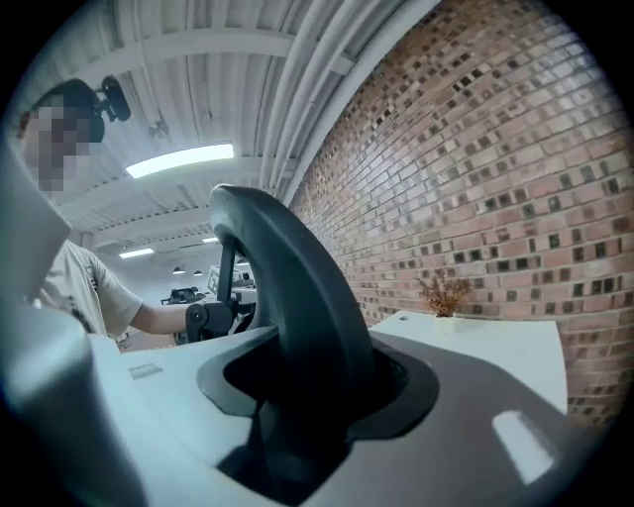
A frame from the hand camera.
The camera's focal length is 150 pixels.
How far does the camera sit from pixel [401, 155]? (Unit: inches) Round it. 27
For this image, is the camera closer to pixel [398, 239] or not, when compared with pixel [227, 176]? (Y/N) Y
Pixel [200, 139] or pixel [368, 301], farther from camera? pixel [200, 139]
How far apart, point to point, are pixel [368, 301] and pixel [398, 239]? (Unit: inches) Round it. 23
Tell me how far into the scene pixel [391, 166] sits, measured from the camera. (Unit: inches) Round it. 30
